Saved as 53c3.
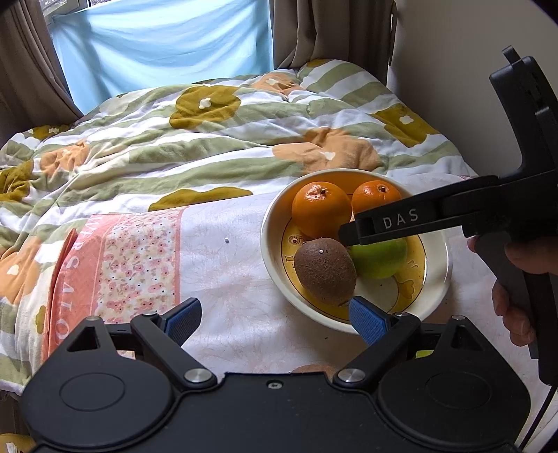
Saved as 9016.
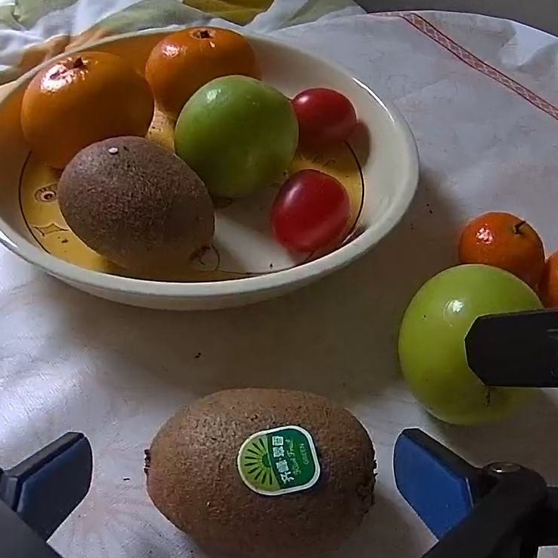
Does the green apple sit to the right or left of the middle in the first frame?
Right
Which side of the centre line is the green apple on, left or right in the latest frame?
Right
